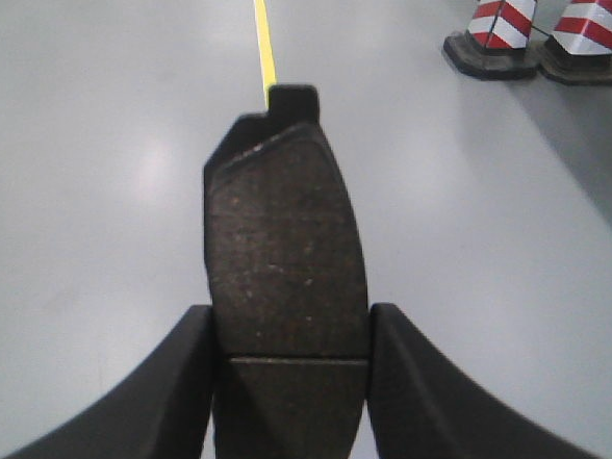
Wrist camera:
Question: Need to know the nearer one: the spot at [17, 31] or the spot at [335, 8].
Answer: spot at [17, 31]

Question: Need to know the nearer one: the spot at [414, 81] or the spot at [545, 184].
Answer: spot at [545, 184]

Question: Need to know the nearer one: the spot at [333, 9] or the spot at [398, 74].
Answer: spot at [398, 74]

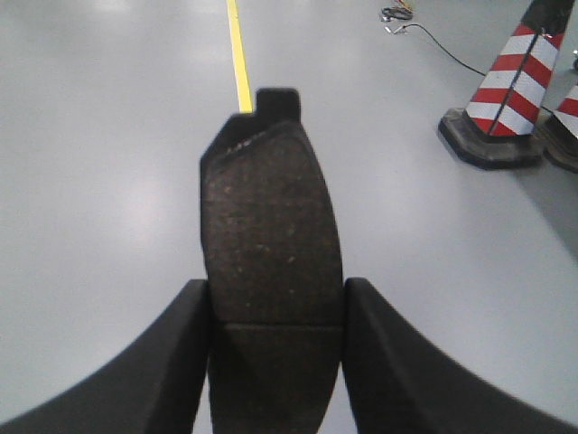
Question: Need to know the nearer one: the spot at [431, 381] or the spot at [77, 268].
Answer: spot at [431, 381]

Question: Need to know the nearer one: the spot at [57, 102] or the spot at [481, 52].
Answer: spot at [57, 102]

Question: Need to know the nearer one: the spot at [53, 332] or the spot at [336, 108].
Answer: spot at [53, 332]

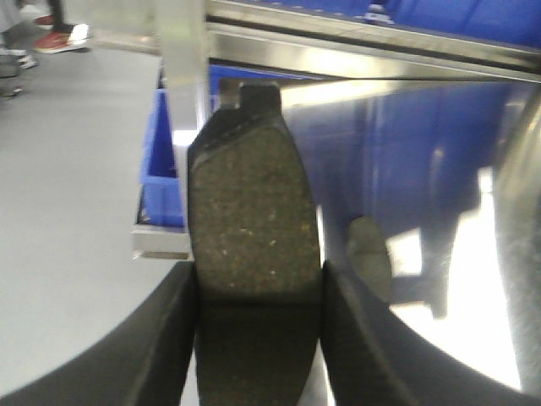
Question: Need to know the nearer one: the spot at [429, 226] or the spot at [237, 374].
Answer: spot at [237, 374]

Question: Need to know the nearer one: the spot at [98, 231] or the spot at [536, 41].
Answer: spot at [536, 41]

Question: Need to know the nearer one: the spot at [62, 390] or the spot at [45, 182].
Answer: spot at [62, 390]

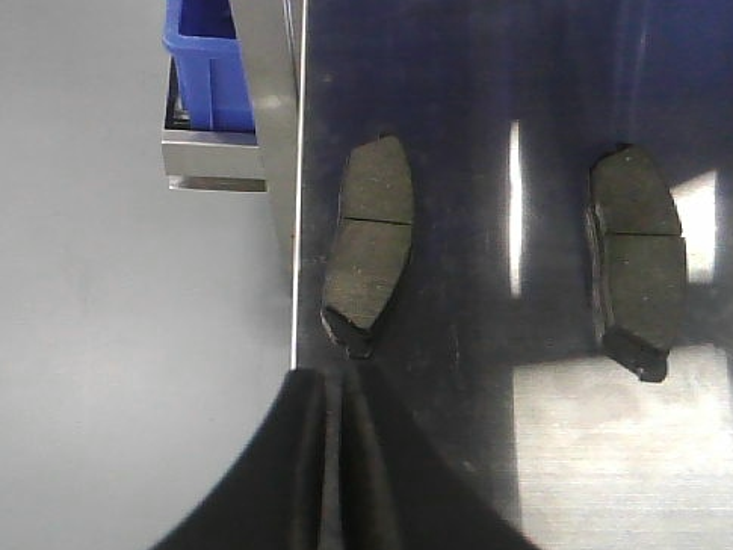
Question: Need to know the nearer one: the spot at [330, 6] or the spot at [374, 263].
Answer: spot at [374, 263]

Question: Need to know the nearer one: the spot at [399, 180] or the spot at [318, 472].
Answer: spot at [318, 472]

Question: Need to know the nearer one: the spot at [513, 222] or the spot at [207, 444].
Answer: spot at [513, 222]

